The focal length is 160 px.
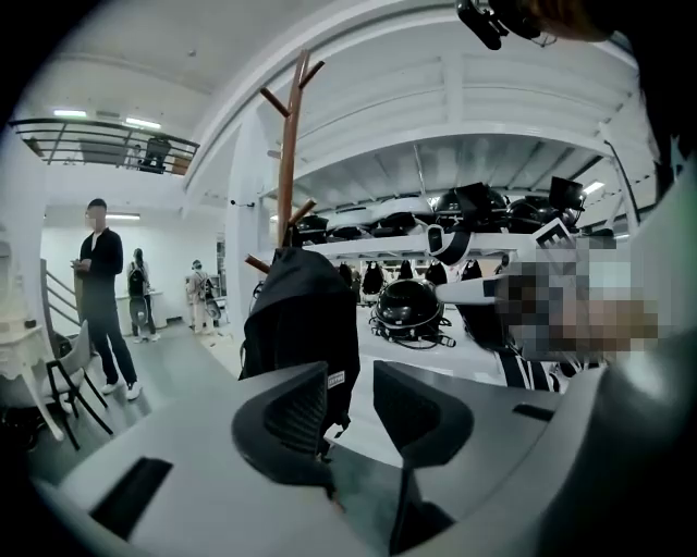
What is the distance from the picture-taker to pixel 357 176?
0.826 meters

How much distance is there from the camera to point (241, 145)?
904 millimetres

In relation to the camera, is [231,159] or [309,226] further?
[231,159]

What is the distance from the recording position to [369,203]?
3.972 feet

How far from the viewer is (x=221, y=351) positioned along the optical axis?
184.2 centimetres

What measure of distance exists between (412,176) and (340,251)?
0.629 m

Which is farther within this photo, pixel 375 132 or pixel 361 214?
pixel 375 132

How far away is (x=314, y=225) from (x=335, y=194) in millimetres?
333

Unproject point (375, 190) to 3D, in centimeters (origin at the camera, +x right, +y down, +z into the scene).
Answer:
(18.0, -59.5, 103.0)

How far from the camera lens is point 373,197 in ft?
3.741

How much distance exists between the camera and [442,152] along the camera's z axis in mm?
556

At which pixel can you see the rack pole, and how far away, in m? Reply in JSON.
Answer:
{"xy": [289, 143], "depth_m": 0.298}

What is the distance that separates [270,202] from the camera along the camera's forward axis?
105.9 cm

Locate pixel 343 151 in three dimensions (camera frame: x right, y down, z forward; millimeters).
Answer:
(-23, -572, 633)

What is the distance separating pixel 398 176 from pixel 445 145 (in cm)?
34.8

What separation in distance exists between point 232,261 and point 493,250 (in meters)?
1.336

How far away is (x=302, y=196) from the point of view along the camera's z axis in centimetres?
105.0

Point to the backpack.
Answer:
[303, 321]

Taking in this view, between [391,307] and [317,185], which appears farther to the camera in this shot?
[317,185]
